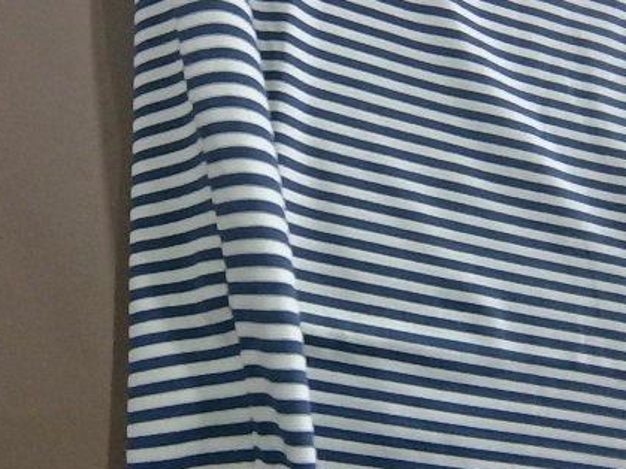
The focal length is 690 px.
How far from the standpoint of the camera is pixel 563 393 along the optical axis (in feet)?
0.747

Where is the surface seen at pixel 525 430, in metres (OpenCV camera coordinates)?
(0.065, 0.061, 0.221)

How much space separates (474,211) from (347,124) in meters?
0.050

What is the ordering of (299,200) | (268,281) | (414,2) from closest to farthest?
(268,281), (299,200), (414,2)

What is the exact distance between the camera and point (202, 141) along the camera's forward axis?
0.178 metres

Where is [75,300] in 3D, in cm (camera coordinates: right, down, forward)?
(-6.3, 1.8, 18.2)

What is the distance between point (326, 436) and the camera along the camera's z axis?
0.655 feet

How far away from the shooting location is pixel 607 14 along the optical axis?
257 millimetres

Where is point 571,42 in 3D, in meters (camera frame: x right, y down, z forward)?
(0.091, -0.068, 0.251)

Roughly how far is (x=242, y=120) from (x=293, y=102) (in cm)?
3.6

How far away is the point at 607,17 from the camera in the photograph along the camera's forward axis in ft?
0.842

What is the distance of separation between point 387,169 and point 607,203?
0.082m

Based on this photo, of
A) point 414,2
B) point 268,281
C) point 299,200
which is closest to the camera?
point 268,281

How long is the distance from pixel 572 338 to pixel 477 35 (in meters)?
0.104

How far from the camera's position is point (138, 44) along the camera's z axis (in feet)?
0.642

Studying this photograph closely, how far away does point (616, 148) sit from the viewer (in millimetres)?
249

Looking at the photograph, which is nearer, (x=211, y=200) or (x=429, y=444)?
(x=211, y=200)

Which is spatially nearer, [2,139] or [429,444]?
[2,139]

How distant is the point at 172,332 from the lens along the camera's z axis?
185 mm

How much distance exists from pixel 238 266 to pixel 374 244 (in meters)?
0.055

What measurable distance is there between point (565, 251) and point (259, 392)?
120 mm

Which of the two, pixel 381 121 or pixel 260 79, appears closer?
pixel 260 79

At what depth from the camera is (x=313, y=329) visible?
0.663ft
